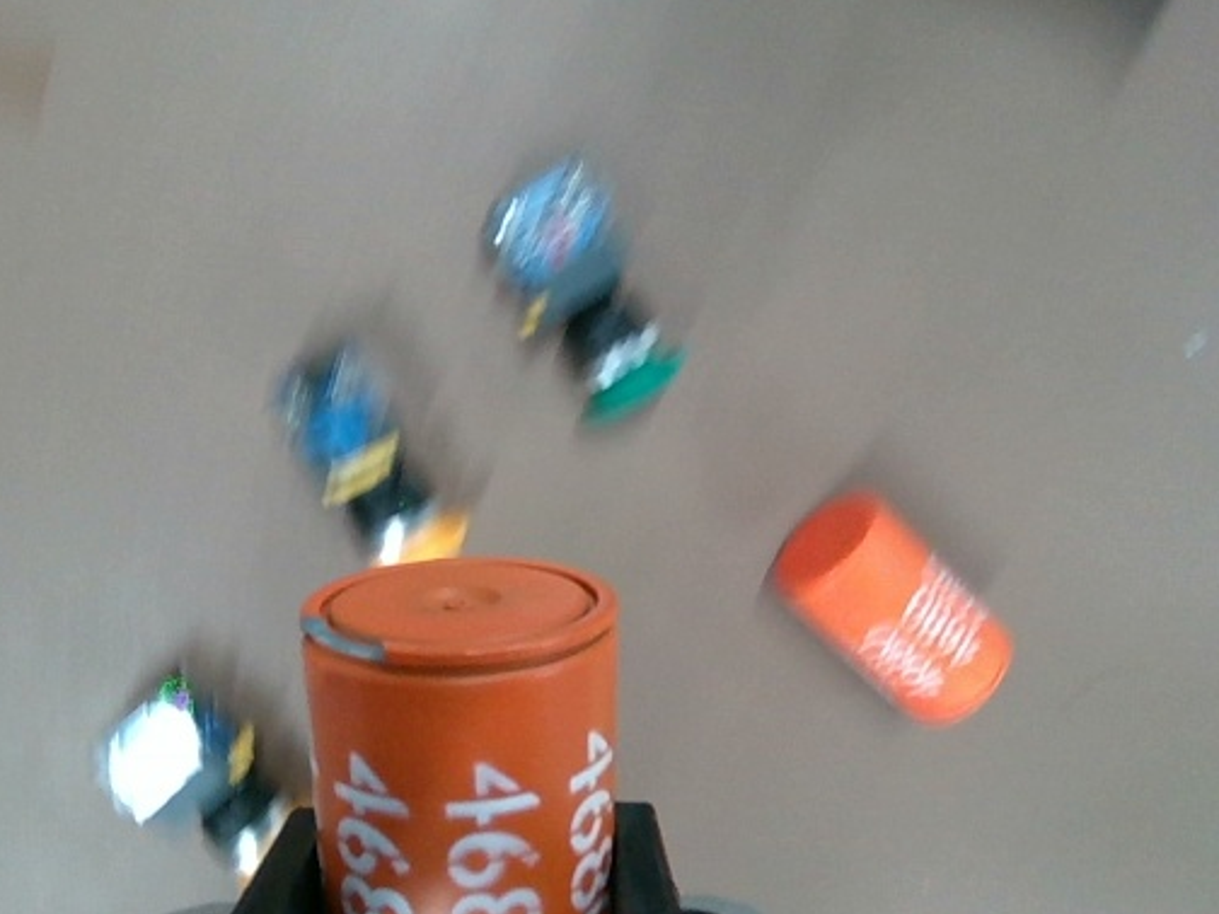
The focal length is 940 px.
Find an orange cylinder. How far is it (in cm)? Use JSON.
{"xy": [458, 673], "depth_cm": 11.4}
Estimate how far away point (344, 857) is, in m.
0.13
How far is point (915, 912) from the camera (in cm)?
40.8
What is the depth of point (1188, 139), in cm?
34.2
